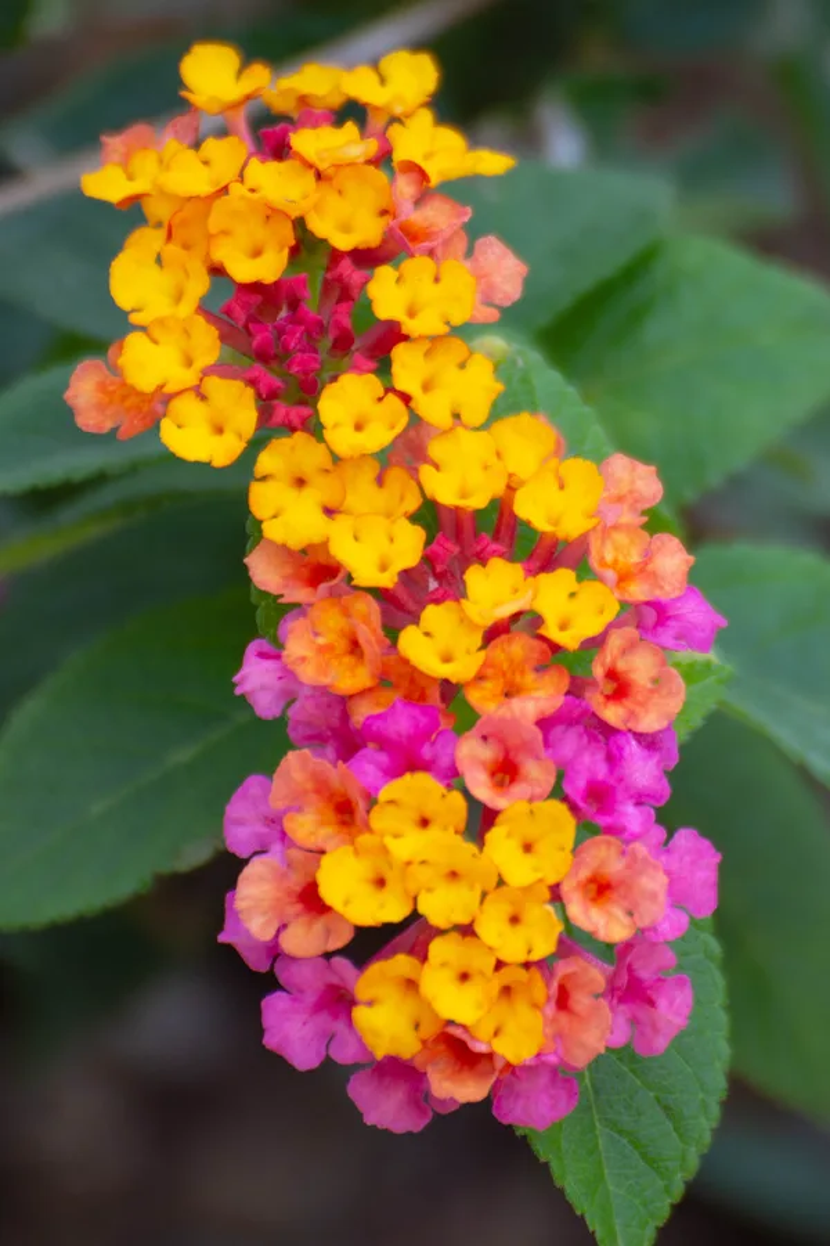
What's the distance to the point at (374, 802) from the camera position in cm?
15.1
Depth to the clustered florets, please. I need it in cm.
16.0
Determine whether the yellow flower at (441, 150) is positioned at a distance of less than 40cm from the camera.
Yes
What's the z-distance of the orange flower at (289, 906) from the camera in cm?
15.1
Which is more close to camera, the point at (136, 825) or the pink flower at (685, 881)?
pink flower at (685, 881)
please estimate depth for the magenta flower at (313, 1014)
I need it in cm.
15.4
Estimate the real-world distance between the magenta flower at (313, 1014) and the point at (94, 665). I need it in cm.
6.4
